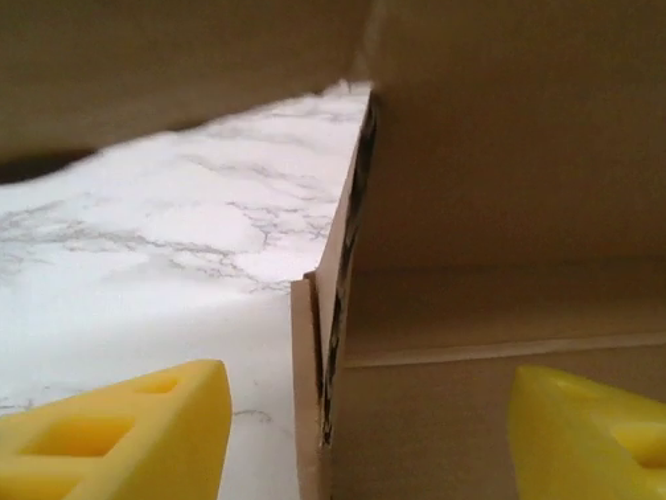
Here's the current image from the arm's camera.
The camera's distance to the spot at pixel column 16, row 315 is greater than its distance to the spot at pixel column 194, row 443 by 18 centimetres.
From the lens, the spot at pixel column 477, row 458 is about 19 centimetres away.
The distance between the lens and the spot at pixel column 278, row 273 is 29 centimetres.
